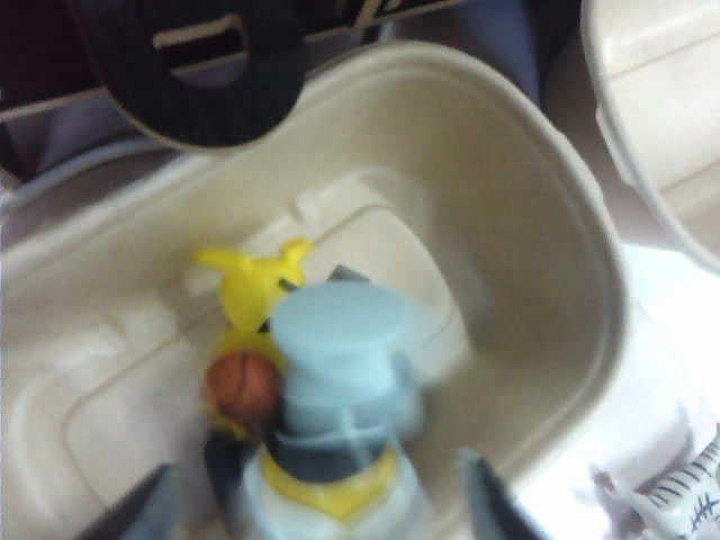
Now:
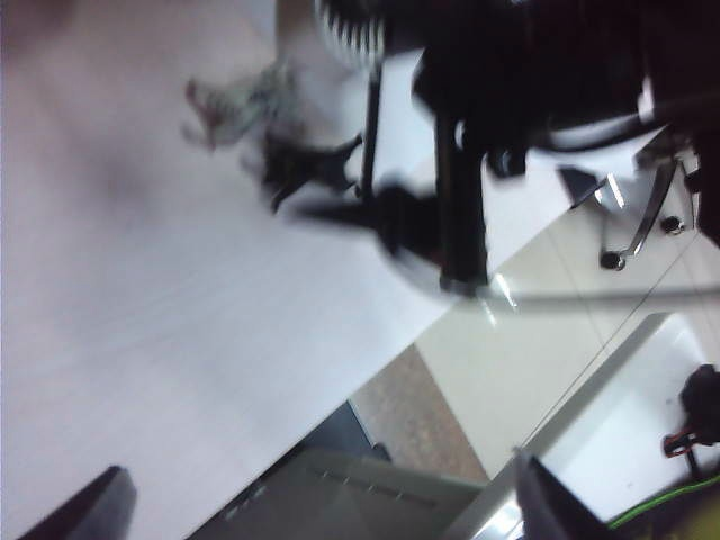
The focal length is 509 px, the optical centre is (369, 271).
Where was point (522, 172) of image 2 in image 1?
moved
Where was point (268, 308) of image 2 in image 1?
out of view
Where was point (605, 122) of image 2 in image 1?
moved
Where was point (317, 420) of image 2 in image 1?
out of view
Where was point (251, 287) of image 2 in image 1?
out of view
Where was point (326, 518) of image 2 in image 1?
out of view
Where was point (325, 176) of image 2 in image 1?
out of view
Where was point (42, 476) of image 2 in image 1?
out of view
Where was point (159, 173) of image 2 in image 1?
out of view
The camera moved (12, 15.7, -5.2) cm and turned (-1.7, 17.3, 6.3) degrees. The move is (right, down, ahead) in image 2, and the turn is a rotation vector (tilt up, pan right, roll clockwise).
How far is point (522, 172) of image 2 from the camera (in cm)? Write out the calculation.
Same point in image 1: it moved, so can't triangulate
Depth ~ 20.6 cm
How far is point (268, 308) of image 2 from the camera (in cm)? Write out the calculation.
Same point in image 1: out of view, so can't triangulate
Depth ~ 26.5 cm
